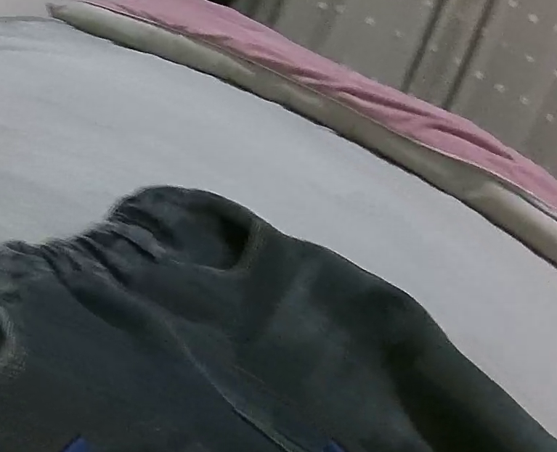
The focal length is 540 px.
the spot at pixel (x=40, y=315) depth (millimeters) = 222
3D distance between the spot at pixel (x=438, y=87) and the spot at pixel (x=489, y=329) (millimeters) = 1905
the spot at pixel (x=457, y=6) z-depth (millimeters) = 2105
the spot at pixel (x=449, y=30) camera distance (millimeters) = 2144
